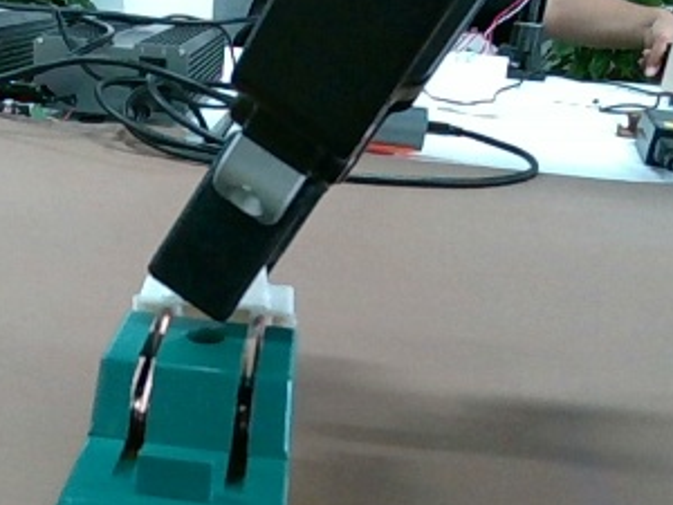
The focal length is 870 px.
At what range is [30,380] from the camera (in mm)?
261

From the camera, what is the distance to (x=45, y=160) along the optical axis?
0.52 metres

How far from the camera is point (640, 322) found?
14.72 inches

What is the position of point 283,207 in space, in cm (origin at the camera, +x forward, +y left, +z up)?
(18.9, 1.2, 0.9)

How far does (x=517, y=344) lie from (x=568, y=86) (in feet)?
2.96

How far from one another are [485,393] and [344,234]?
0.17 m

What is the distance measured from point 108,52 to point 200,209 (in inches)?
19.77

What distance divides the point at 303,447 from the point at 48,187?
281mm

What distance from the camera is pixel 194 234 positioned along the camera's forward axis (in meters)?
0.19

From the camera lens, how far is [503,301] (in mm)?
379

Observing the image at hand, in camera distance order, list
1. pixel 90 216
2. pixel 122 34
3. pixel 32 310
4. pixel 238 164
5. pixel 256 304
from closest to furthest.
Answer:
pixel 238 164 < pixel 256 304 < pixel 32 310 < pixel 90 216 < pixel 122 34

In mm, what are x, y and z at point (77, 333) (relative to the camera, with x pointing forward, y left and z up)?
(298, 91, -28)

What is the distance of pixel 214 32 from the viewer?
816mm

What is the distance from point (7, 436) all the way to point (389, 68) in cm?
14.2

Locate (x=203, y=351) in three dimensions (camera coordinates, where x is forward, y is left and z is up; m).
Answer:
(0.185, 0.029, -0.021)

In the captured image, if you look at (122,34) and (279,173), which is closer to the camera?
(279,173)

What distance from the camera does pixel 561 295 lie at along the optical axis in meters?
0.39

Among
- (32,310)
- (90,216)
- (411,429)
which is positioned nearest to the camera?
(411,429)

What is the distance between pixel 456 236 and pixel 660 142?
34.1cm

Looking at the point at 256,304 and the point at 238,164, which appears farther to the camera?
the point at 256,304

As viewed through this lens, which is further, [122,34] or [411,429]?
[122,34]

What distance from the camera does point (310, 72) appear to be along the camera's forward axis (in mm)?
180

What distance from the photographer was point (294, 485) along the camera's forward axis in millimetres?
226
